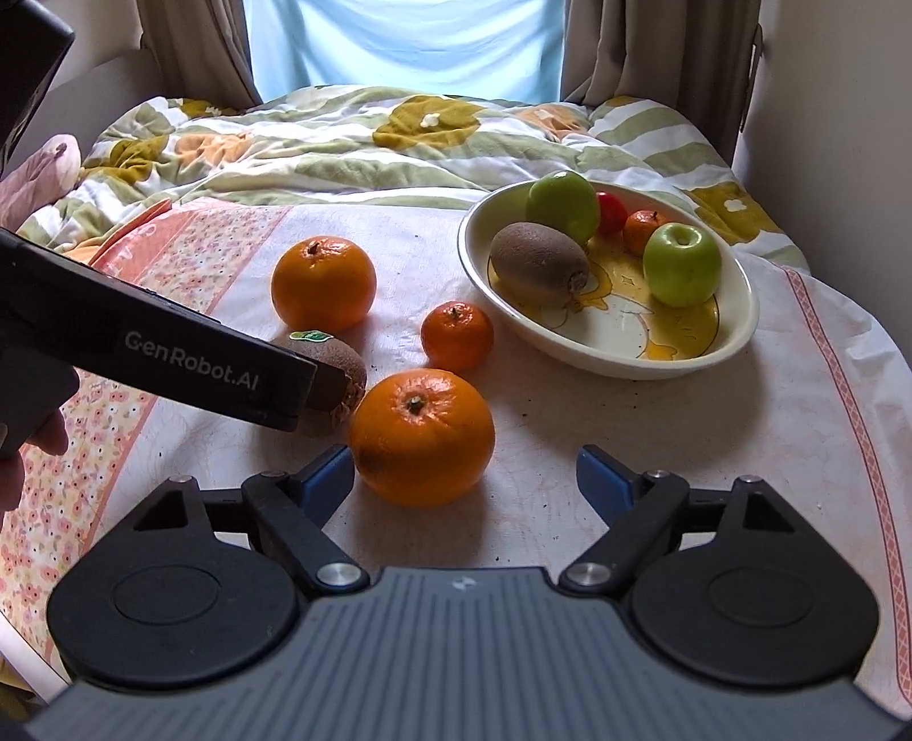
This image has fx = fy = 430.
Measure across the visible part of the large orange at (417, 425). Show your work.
True size ≈ 5.5 cm
Edge pixels: (400, 372), (444, 503)
Apparent size = √((444 − 400)² + (503 − 372)²) = 138 px
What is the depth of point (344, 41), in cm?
118.7
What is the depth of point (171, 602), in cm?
4.1
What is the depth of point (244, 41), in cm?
109.0
